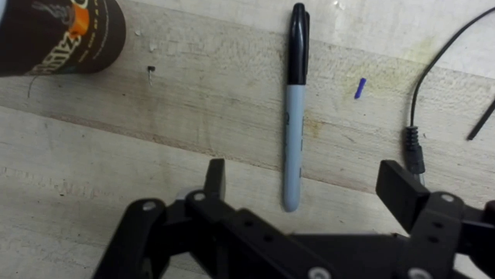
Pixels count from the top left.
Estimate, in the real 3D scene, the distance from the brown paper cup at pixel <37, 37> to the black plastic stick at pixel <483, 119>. roughly 252 mm
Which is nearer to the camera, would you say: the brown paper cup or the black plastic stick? Should be the brown paper cup.
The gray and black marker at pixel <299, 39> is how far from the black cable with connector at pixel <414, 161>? Looks like 110 mm.
